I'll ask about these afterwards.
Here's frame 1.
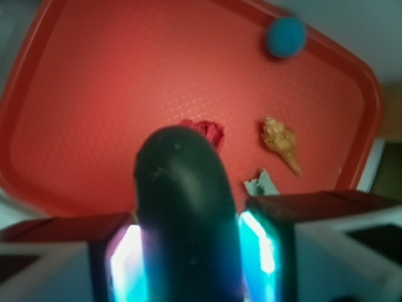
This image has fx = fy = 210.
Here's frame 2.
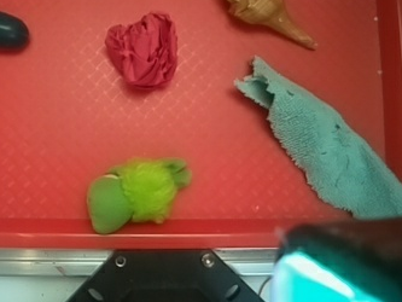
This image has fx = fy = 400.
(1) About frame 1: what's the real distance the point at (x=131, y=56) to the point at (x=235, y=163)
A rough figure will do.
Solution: 16 centimetres
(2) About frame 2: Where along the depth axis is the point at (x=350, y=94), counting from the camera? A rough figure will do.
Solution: 32 centimetres
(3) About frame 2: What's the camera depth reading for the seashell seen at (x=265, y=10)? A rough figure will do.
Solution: 29 centimetres
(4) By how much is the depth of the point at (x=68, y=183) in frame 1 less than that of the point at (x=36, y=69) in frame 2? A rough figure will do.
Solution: 6 centimetres
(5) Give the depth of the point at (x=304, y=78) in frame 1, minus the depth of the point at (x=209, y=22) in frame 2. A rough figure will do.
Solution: -6 centimetres
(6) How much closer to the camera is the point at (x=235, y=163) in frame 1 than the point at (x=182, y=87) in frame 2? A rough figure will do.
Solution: 5 centimetres
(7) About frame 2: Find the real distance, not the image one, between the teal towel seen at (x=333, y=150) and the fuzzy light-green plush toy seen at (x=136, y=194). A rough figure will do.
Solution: 14 centimetres
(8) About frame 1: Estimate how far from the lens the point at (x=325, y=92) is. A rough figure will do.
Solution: 25 centimetres
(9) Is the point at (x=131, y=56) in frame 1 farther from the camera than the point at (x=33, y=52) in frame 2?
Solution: no
